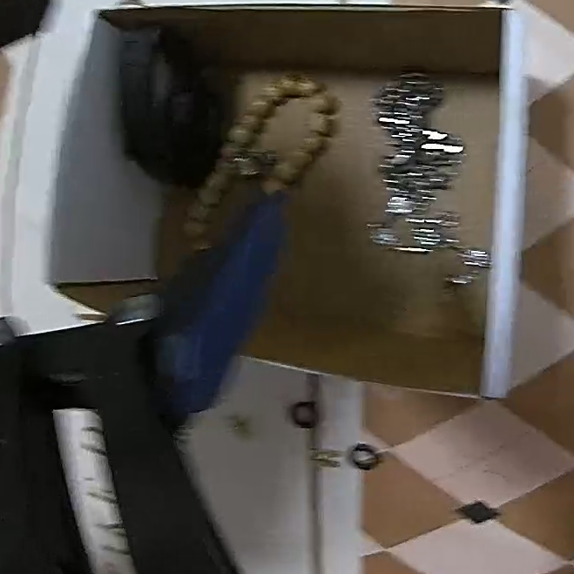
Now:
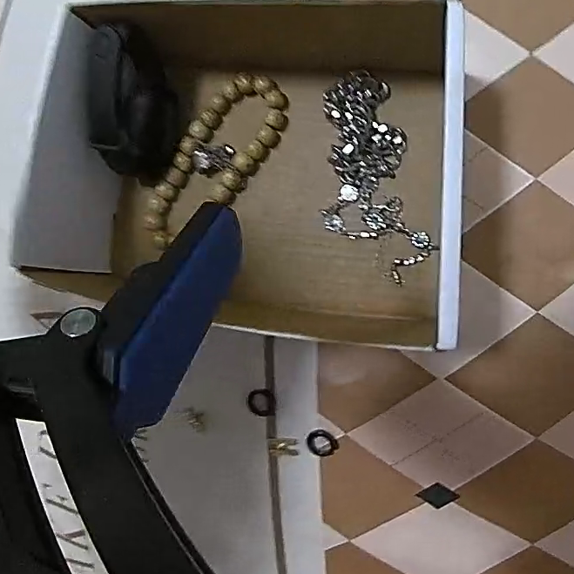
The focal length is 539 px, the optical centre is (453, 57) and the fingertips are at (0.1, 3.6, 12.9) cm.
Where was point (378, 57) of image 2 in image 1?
[432, 58]
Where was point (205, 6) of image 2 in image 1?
[241, 11]
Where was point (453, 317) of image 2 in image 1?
[505, 340]
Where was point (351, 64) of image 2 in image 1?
[402, 66]
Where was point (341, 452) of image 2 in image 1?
[383, 466]
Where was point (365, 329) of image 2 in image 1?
[411, 353]
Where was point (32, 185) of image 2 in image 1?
[66, 199]
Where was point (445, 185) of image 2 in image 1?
[501, 200]
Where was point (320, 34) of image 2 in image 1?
[369, 36]
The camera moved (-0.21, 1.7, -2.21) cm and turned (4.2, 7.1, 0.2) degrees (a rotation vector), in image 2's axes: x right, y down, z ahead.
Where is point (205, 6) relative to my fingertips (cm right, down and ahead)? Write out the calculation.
In image 1: (241, 11)
Lens distortion: too large to triangulate
Depth by eye ≈ 19.6 cm
Right of the camera ≈ -9.8 cm
Down from the camera ≈ -2.0 cm
From the fingertips = (right, down, depth) - fingertips = (-9.8, -2.0, 19.6) - (0.1, 3.6, 12.9) = (-9.9, -5.6, 6.7) cm
Between the fingers? no
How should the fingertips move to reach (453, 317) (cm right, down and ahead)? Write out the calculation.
In image 1: (505, 340)
Lens distortion: too large to triangulate
Depth by eye ≈ 14.9 cm
Right of the camera ≈ 0.0 cm
Down from the camera ≈ 7.8 cm
From the fingertips = (right, down, depth) - fingertips = (0.0, 7.8, 14.9) - (0.1, 3.6, 12.9) = (-0.1, 4.2, 2.0) cm
Between the fingers? no
